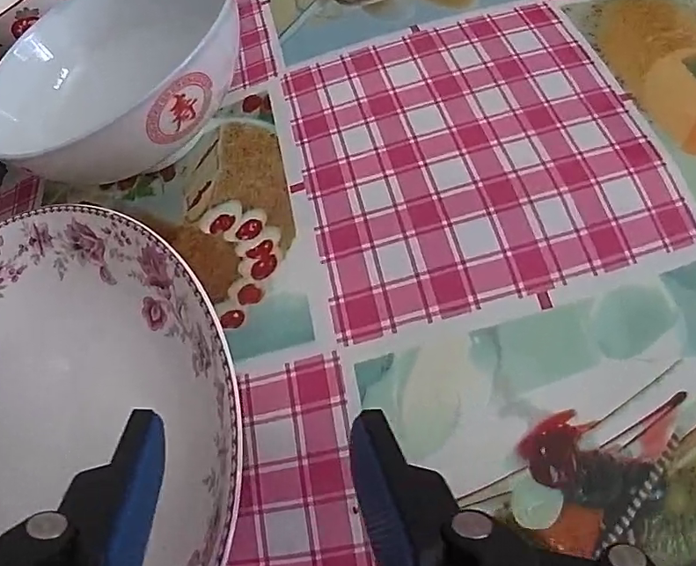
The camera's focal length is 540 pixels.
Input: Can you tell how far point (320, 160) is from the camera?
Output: 19.1 cm
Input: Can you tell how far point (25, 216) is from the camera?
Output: 17.0 cm
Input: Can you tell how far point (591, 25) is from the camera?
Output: 19.4 cm
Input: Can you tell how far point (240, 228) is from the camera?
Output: 18.4 cm
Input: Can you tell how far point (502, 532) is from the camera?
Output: 7.7 cm
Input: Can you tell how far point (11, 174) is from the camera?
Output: 23.2 cm
